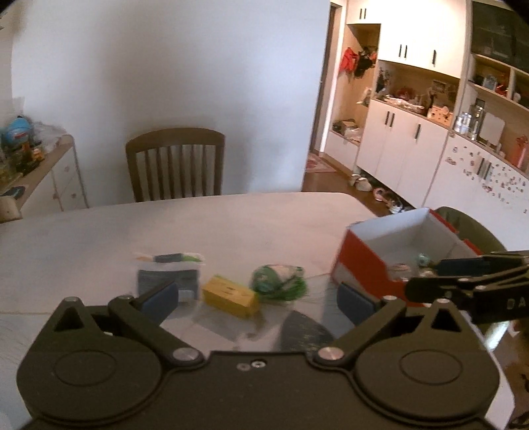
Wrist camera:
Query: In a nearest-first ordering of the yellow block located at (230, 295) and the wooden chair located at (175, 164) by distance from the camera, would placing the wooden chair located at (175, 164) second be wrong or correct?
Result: Correct
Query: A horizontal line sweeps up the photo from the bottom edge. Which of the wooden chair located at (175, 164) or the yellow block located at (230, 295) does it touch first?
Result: The yellow block
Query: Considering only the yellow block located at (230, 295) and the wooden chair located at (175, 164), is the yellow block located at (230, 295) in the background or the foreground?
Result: The foreground
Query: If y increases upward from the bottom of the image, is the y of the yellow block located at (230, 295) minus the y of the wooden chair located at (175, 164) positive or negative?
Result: Negative
